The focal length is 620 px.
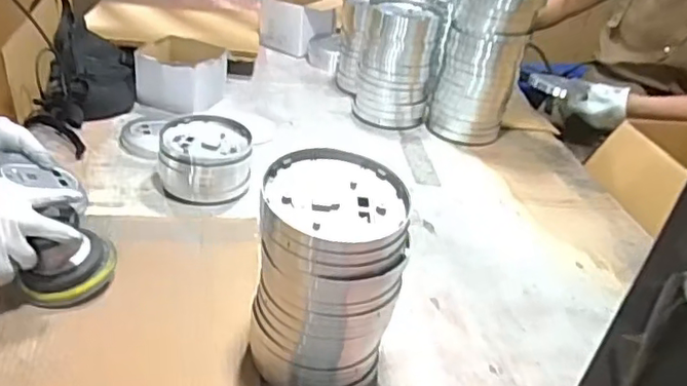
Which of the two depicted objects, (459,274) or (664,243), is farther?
(459,274)

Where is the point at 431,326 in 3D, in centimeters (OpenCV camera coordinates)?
(10.0, 15.5, 72.0)

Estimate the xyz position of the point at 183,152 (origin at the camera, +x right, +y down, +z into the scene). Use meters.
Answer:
(-0.228, -0.057, 0.858)

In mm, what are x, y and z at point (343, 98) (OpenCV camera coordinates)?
(-3, -186, 1226)

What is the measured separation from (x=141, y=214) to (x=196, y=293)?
18.8 cm

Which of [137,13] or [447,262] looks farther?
[137,13]

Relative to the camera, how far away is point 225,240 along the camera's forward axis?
0.776 metres

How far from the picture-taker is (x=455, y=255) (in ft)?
2.774

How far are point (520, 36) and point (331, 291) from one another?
0.673 m

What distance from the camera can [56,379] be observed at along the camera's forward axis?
1.895 feet

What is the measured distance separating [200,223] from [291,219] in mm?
321

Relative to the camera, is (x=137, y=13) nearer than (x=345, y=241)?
No

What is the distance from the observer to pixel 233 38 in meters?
1.357

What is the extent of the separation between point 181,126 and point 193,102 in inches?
6.78

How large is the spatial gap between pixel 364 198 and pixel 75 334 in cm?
34.2

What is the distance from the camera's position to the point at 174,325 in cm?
66.2

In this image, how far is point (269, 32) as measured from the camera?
1.412 metres

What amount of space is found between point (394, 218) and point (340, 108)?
25.80 inches

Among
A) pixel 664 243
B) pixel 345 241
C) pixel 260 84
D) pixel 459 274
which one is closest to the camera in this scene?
pixel 664 243

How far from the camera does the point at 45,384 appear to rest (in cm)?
57.1

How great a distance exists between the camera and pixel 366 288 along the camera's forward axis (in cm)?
58.7

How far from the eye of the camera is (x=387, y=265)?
0.548 metres

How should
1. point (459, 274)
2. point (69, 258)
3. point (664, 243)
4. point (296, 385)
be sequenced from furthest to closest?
point (459, 274) > point (69, 258) > point (296, 385) > point (664, 243)
